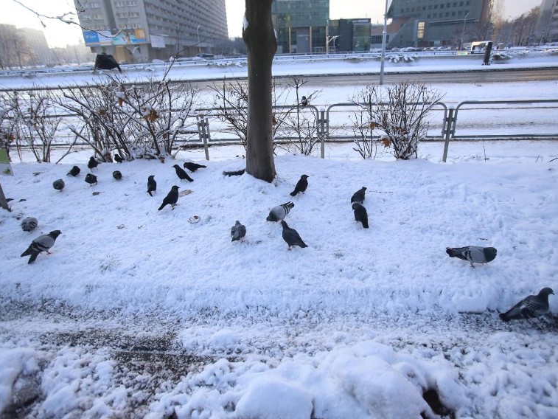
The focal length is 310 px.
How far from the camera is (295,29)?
65555 millimetres

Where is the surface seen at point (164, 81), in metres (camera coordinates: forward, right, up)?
(6.28, -2.32, 2.59)

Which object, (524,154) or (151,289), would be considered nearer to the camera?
(151,289)

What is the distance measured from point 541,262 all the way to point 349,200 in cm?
247

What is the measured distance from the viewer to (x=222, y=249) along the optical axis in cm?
383

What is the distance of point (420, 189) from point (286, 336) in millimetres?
3515

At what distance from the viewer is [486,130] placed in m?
9.34

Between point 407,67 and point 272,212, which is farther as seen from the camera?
point 407,67

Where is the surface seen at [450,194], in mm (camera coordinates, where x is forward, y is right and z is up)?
(4766, 2708, 238)

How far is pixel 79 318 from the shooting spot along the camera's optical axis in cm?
312

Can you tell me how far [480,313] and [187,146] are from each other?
882 cm

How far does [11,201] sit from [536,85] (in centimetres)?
2215

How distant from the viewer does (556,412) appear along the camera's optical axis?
196cm

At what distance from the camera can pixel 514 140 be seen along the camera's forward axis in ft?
28.1

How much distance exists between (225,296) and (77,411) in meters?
1.41

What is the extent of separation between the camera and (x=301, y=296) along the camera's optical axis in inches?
123

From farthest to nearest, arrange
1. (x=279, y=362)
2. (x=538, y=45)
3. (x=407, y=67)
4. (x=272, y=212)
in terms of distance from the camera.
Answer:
1. (x=538, y=45)
2. (x=407, y=67)
3. (x=272, y=212)
4. (x=279, y=362)

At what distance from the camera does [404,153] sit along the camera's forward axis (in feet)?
19.8

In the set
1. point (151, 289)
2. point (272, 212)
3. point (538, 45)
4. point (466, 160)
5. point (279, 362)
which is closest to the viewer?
point (279, 362)

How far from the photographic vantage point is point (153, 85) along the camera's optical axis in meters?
7.21

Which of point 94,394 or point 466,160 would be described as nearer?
point 94,394

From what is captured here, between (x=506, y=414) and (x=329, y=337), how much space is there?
4.26 feet

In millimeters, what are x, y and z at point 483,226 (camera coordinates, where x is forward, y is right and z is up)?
(3942, 2683, -219)
